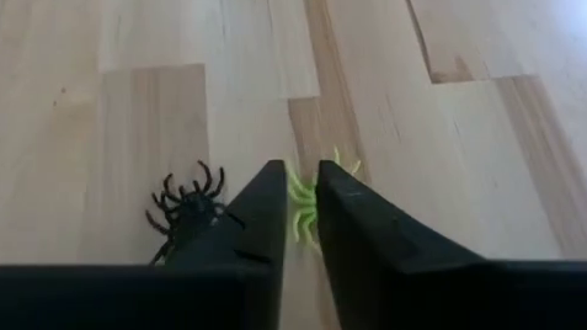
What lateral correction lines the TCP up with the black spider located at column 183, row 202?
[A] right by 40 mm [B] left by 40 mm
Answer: B
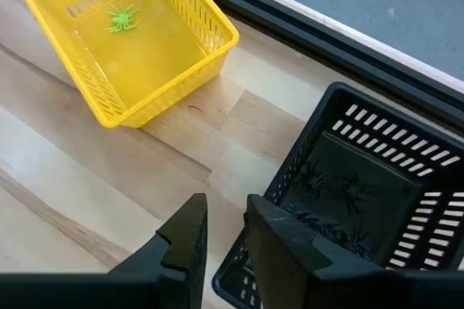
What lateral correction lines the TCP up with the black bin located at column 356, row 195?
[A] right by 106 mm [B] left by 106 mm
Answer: A
